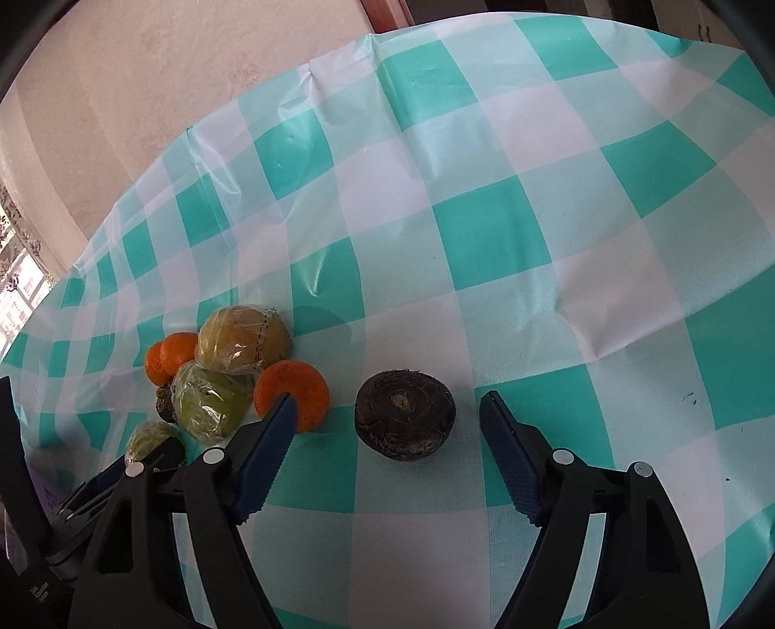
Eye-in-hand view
Hit the cloth @ (534, 208) sideways toward the farthest side edge of the frame. Which way is that, left or right? left
Along the image's horizontal, which way should someone push the green fruit @ (211, 402) to move it toward the dark brown round fruit @ (405, 411), left or right? right
In a list sorted by decreasing x-coordinate, would an object exactly at the image centre come after or before the cloth @ (534, 208)? after
Would light from a torch held at the green fruit @ (211, 402) have to travel left or right across the picture to reach the dark brown round fruit @ (405, 411)? right
